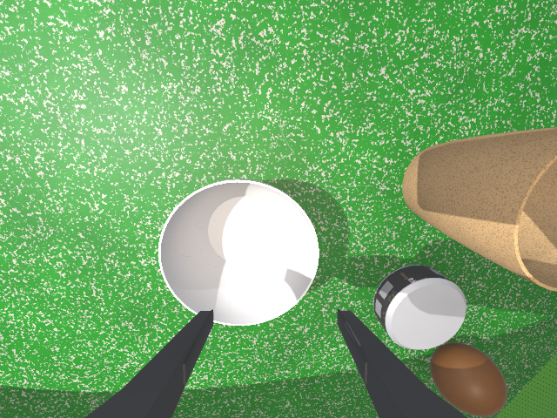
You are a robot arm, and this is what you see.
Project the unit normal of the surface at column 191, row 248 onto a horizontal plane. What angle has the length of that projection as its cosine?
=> 28 deg
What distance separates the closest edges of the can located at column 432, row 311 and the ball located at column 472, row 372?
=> 24 mm
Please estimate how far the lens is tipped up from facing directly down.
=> 15 deg
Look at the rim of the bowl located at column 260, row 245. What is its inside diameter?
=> 114 mm
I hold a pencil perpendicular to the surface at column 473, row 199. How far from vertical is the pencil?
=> 89 deg
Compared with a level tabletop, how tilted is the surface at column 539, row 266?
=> 89 deg
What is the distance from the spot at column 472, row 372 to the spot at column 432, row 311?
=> 77 mm
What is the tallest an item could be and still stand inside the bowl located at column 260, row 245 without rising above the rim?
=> 57 mm
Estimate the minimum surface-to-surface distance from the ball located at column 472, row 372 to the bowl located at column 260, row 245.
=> 200 mm
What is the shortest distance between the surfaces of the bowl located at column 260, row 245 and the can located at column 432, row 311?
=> 101 mm
